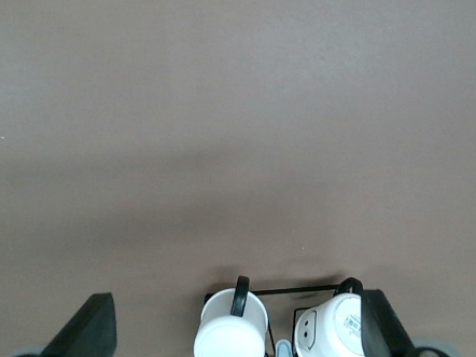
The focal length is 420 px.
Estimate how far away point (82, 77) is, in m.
0.599
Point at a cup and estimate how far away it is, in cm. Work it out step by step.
Location: (228, 343)
Edges: (199, 326), (264, 334)
Size in pixels = sqrt((264 - 199)**2 + (334 - 326)**2) = 65 px
True size ~ 8.2 cm
Distance from the camera = focal length * true size / size in pixels = 420 * 8.2 / 65 = 53.0 cm
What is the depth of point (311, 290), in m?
0.647
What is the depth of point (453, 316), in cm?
65.7
